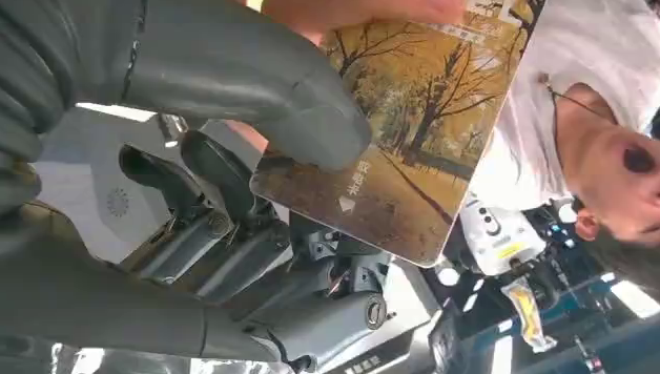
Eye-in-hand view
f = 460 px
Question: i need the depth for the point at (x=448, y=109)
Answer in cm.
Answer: 12.6

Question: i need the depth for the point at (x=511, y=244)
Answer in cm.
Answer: 182.4

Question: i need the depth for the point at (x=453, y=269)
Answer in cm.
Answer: 201.9

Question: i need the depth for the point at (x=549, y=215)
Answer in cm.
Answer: 191.1

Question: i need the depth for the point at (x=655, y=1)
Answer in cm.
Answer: 210.7

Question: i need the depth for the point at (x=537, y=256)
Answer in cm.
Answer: 188.5

